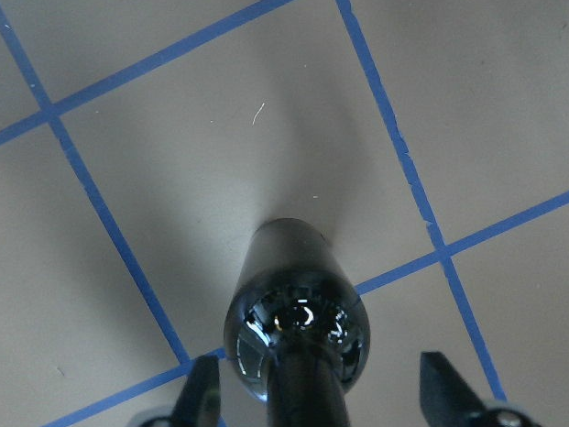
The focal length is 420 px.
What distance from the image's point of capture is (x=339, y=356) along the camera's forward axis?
0.599 feet

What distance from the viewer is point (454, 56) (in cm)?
32.7

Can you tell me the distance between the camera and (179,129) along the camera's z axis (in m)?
0.335

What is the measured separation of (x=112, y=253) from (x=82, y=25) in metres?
0.179

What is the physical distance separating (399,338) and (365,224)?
0.107 metres

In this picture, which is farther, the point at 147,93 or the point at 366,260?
the point at 366,260

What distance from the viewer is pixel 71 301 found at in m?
0.360

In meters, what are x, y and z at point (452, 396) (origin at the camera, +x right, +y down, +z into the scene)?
(0.049, 0.053, 0.122)

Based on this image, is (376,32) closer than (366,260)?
Yes

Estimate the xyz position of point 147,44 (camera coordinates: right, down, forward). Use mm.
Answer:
(-105, -129, 323)

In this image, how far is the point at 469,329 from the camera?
0.368 metres

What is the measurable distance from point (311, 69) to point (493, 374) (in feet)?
1.016

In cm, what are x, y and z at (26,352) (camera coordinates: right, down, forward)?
(-22.4, 12.0, 36.8)

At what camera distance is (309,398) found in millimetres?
143

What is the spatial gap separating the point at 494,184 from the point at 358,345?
21.8 centimetres

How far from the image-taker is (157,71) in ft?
1.071

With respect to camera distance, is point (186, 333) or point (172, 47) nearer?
point (172, 47)

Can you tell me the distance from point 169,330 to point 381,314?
18.3cm

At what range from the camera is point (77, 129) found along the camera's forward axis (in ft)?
1.096

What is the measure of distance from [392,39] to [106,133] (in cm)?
23.4

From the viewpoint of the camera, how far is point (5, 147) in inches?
13.21
